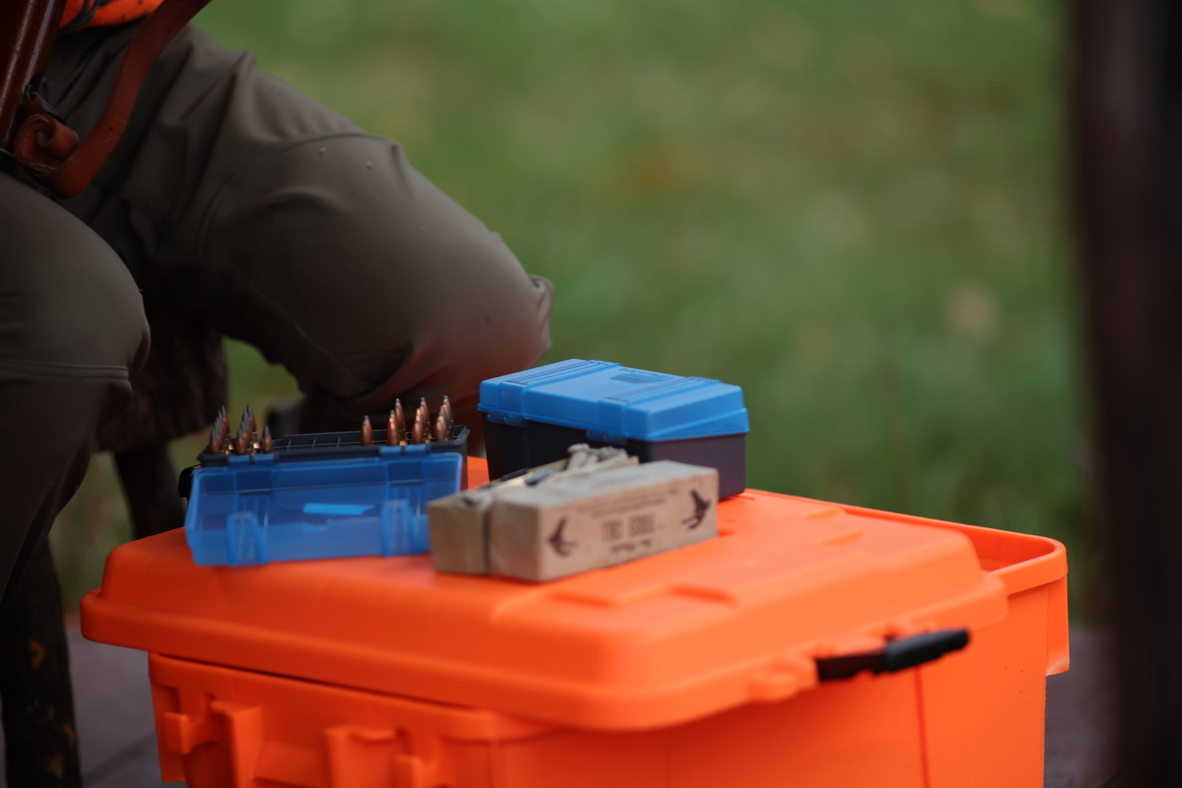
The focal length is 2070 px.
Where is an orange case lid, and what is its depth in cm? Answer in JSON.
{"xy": [578, 623], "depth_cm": 93.3}
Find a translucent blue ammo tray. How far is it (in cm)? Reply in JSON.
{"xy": [319, 500], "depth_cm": 105.8}
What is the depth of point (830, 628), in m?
0.978
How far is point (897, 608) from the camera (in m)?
1.005
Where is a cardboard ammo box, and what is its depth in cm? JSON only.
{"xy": [575, 520], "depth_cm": 96.6}
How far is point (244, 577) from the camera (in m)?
1.033
